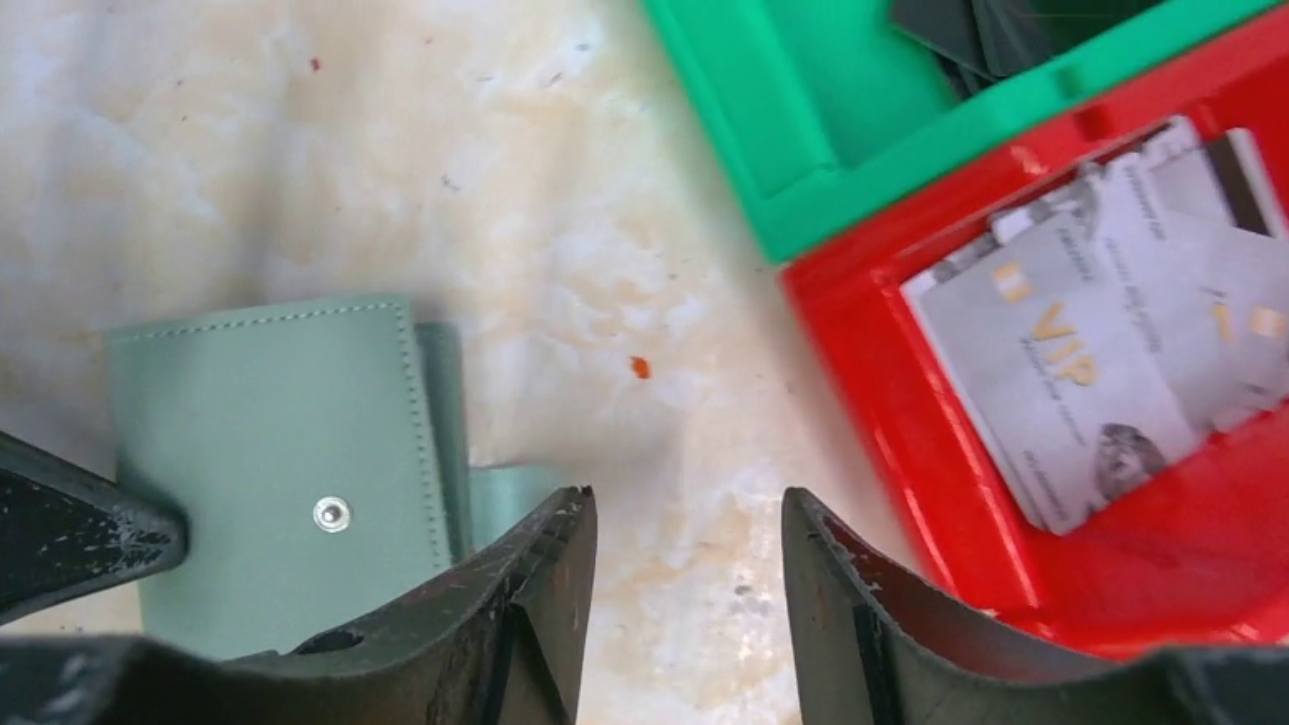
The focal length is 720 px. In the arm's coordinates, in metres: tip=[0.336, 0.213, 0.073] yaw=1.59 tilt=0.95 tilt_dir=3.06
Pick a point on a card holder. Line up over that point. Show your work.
Card holder: pixel (284, 413)
Going straight down, the gripper lands at: (657, 489)
Gap right in the image ≈ -0.095 m
Gap up in the image ≈ 0.020 m
Image right, in the arm's axes = (cos(yaw), sin(yaw)) = (cos(1.59), sin(1.59)) = (-0.019, 1.000)
Image up, in the arm's axes = (-sin(yaw), cos(yaw)) = (-1.000, -0.019)
Move = gap right × image right + gap up × image up = -0.095 × (-0.019, 1.000) + 0.020 × (-1.000, -0.019) = (-0.018, -0.095) m
Goal = tip + move = (0.336, 0.213) + (-0.018, -0.095) = (0.318, 0.118) m
Length of the move = √((-0.018)² + (-0.095)²) = 0.097 m
Lined up to begin with (within 0.02 m)? 0.097 ≥ 0.02, so no
